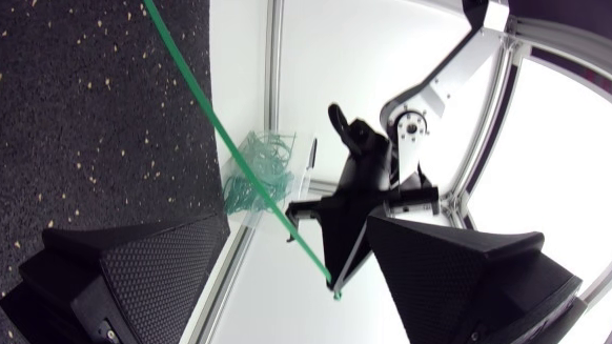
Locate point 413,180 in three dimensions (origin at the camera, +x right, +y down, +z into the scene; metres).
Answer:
(0.139, 0.012, 0.287)

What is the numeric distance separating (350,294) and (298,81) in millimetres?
650

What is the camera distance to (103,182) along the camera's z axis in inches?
6.64

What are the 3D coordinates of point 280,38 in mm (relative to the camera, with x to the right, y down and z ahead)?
(-73, -390, 620)

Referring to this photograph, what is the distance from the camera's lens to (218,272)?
54.6cm

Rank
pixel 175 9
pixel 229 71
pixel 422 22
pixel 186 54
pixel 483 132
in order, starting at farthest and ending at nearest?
pixel 483 132 → pixel 422 22 → pixel 229 71 → pixel 186 54 → pixel 175 9

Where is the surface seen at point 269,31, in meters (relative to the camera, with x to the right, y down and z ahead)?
(-0.102, -0.405, 0.598)

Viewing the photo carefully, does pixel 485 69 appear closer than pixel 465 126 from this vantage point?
Yes

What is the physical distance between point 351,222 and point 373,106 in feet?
2.020

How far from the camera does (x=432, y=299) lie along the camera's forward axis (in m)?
0.065

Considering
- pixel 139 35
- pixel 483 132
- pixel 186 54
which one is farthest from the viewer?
pixel 483 132

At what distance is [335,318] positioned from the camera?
52.6cm

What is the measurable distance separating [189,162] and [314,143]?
40.5 cm

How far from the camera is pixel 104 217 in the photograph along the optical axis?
17.2 cm

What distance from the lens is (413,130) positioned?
0.848 ft

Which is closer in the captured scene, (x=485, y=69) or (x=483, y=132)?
(x=485, y=69)

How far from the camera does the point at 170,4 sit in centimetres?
19.5

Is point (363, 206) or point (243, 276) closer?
point (363, 206)

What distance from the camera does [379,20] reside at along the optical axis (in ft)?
1.879

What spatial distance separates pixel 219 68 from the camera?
390 millimetres

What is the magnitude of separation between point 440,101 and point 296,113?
576 mm

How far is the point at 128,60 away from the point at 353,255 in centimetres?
27.6

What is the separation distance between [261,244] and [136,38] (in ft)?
2.118
